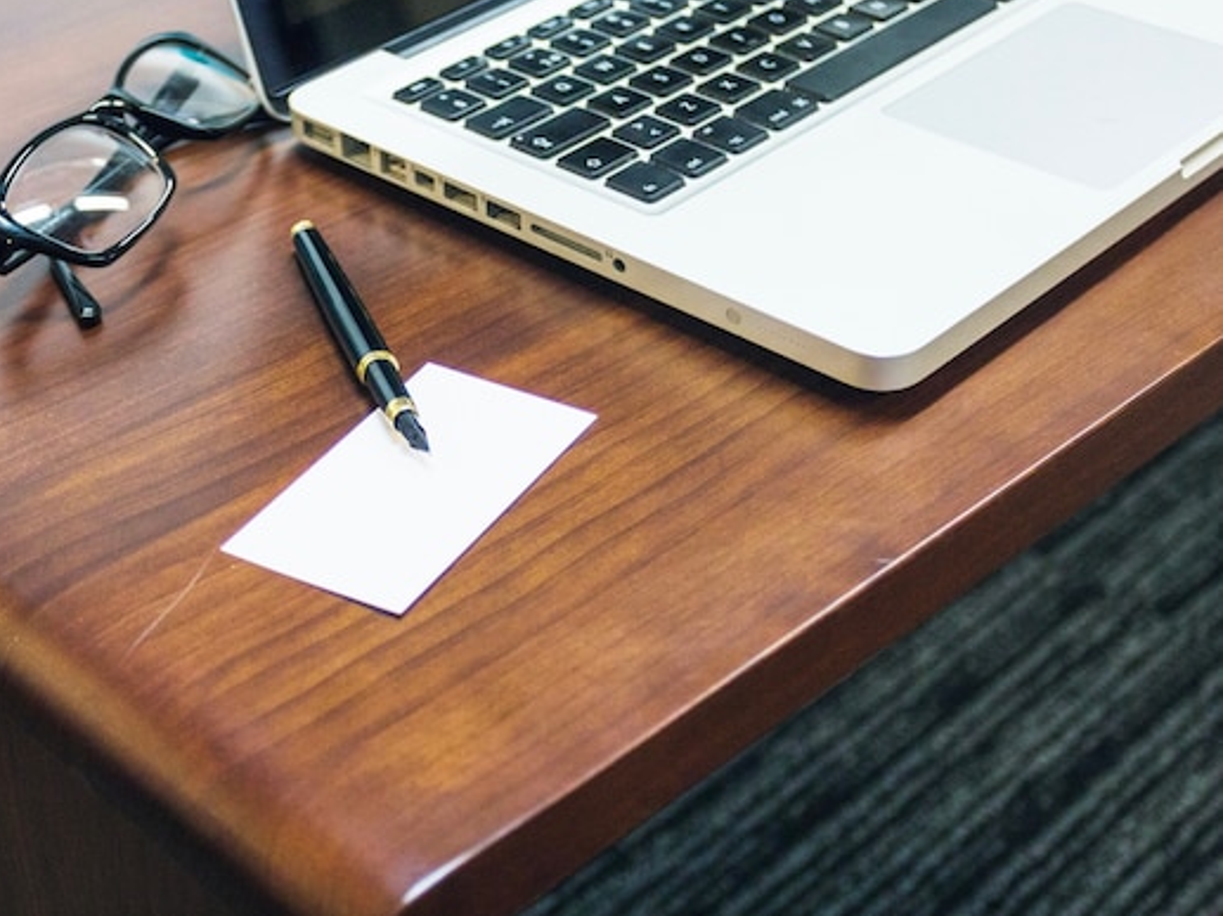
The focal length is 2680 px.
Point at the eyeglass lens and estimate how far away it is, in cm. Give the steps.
Location: (86, 188)
Opposite edges: (5, 195), (166, 181)
Size in pixels = sqrt((166 - 5)^2 + (195 - 181)^2) = 162 px
Real size ≈ 5.1 cm
Distance = focal length * real size / size in pixels = 2680 * 5.1 / 162 = 84.4 cm
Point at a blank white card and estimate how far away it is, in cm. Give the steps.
Location: (412, 493)
Opposite edges: (270, 569), (573, 408)
Size in pixels = sqrt((573 - 270)^2 + (569 - 408)^2) = 343 px
Real size ≈ 9.5 cm
Distance = focal length * real size / size in pixels = 2680 * 9.5 / 343 = 74.2 cm
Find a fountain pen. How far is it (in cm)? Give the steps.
Location: (356, 334)
Opposite edges: (296, 223), (422, 448)
Size in pixels = sqrt((422 - 296)^2 + (448 - 223)^2) = 258 px
Real size ≈ 7.6 cm
Distance = focal length * real size / size in pixels = 2680 * 7.6 / 258 = 78.9 cm
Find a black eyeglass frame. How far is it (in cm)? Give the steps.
Location: (124, 126)
Opposite edges: (5, 273), (218, 53)
Size in pixels = sqrt((218 - 5)^2 + (273 - 53)^2) = 306 px
Real size ≈ 9.9 cm
Distance = focal length * real size / size in pixels = 2680 * 9.9 / 306 = 86.7 cm
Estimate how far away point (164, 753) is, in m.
0.680
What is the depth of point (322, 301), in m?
0.811
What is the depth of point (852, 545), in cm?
71.4
